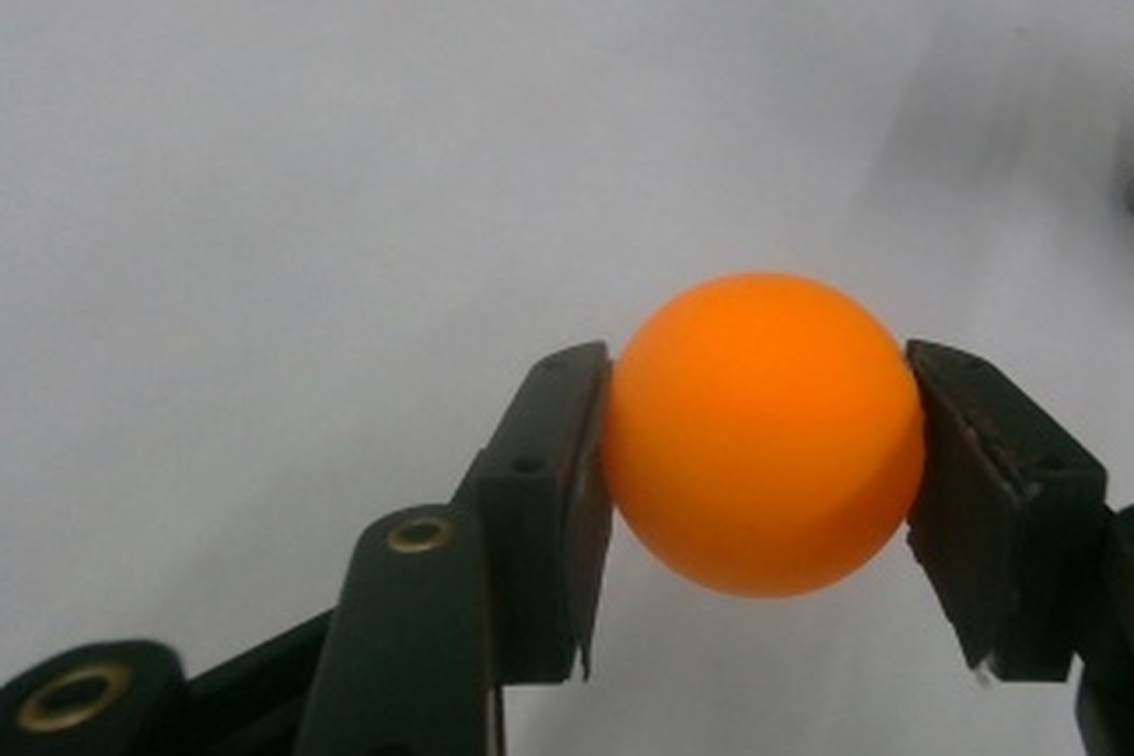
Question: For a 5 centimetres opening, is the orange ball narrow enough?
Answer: Yes

